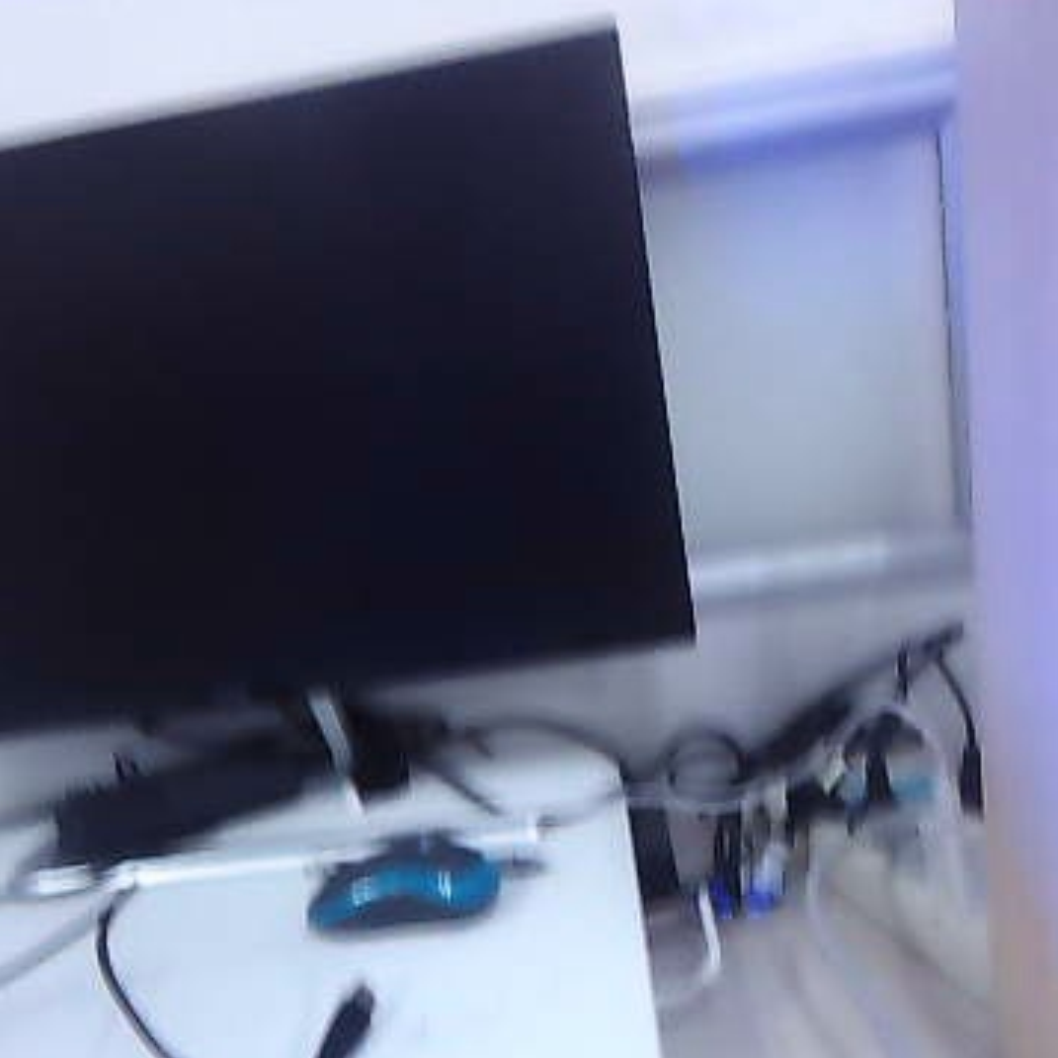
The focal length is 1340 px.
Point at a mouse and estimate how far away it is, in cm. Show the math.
Position in the image: (422, 875)
Edge pixels: (314, 892), (500, 869)
Size in the image = √((500 - 314)² + (892 - 869)²) = 187 px
True size ≈ 9.2 cm
Distance = focal length × true size / size in the image = 1340 × 9.2 / 187 = 65.9 cm
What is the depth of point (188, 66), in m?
0.824
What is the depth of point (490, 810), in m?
0.777
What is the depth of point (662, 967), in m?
0.694
